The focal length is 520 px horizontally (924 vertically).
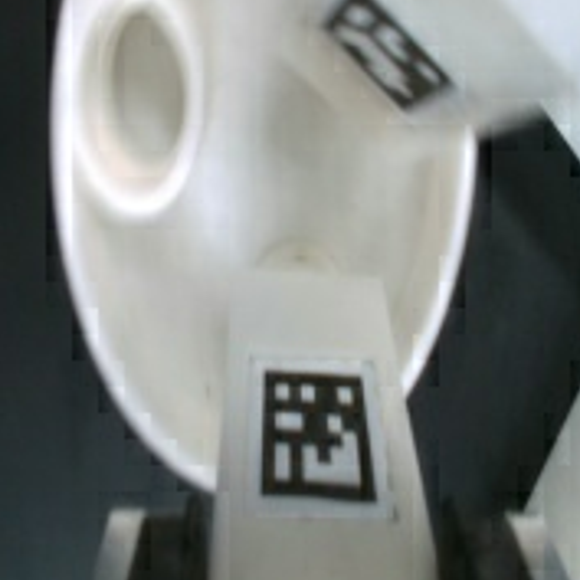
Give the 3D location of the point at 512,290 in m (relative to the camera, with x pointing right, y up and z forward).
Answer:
(0.072, 0.000, 0.169)

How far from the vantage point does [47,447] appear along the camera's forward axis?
16.5cm

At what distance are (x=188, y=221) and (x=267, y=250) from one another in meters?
0.024

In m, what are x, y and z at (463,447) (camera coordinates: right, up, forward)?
(0.059, -0.030, 0.177)

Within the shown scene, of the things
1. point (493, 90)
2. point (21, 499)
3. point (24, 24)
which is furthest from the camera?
point (21, 499)

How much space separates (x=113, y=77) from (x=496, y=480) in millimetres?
144

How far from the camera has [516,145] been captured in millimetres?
161

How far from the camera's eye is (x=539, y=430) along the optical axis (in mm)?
178

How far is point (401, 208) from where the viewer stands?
0.153 meters

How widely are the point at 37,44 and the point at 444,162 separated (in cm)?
11.5

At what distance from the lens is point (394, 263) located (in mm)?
155

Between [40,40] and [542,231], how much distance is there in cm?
15.4

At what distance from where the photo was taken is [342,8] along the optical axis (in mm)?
92

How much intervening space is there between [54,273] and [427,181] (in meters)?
0.112

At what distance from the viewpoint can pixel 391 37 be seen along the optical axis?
89 mm

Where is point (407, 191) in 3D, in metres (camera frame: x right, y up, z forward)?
(0.035, 0.016, 0.152)

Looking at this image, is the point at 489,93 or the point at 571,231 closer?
the point at 489,93

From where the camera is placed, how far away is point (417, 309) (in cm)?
15.1

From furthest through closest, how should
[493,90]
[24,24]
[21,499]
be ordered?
[21,499]
[24,24]
[493,90]

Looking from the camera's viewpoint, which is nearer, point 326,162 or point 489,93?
point 489,93

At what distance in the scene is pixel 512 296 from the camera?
169 mm

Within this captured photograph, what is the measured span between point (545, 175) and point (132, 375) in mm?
129

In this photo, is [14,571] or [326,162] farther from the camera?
[14,571]
